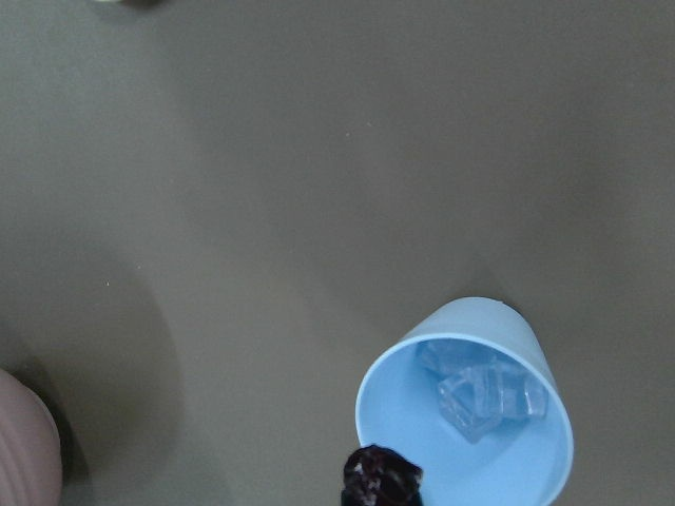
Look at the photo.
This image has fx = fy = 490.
Query: Determine whether the spot at (x=184, y=482) or the spot at (x=153, y=152) is closer to the camera. Answer in a sentence.
Result: Comparing how far the spot at (x=184, y=482) and the spot at (x=153, y=152) are from the camera, the nearer is the spot at (x=153, y=152).
Query: how far away is the spot at (x=639, y=206) from the camera in this shot
Answer in a sentence.
Result: From where the picture was taken, the spot at (x=639, y=206) is about 8.3 inches away.
Query: I want to know how far the spot at (x=645, y=172) is from the camera. Tell me briefly.
Result: The scene depth at the spot at (x=645, y=172) is 8.2 inches.
Query: The spot at (x=151, y=284) or the spot at (x=388, y=57), farther from camera? Answer in a sentence.
Result: Ranking the spot at (x=151, y=284) and the spot at (x=388, y=57) by depth, the farther comes out as the spot at (x=151, y=284).
Query: Camera-to-spot at (x=81, y=148) range? Answer in a sentence.
Result: The estimated depth of the spot at (x=81, y=148) from the camera is 12.6 inches.
Query: What's the length of the vector from the spot at (x=184, y=482) to the spot at (x=639, y=206)? Answer in a sentence.
Result: The straight-line distance between the spot at (x=184, y=482) and the spot at (x=639, y=206) is 13.0 inches.
